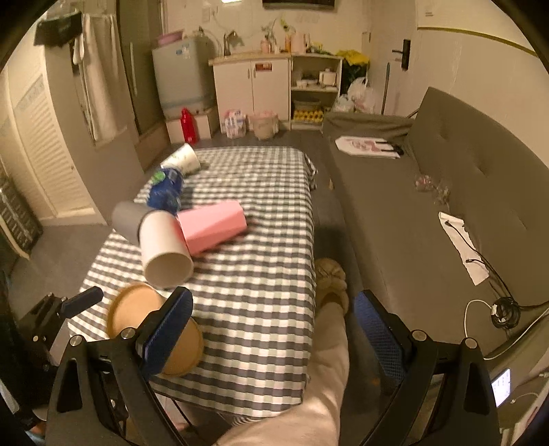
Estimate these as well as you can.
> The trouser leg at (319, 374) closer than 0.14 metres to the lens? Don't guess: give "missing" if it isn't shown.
no
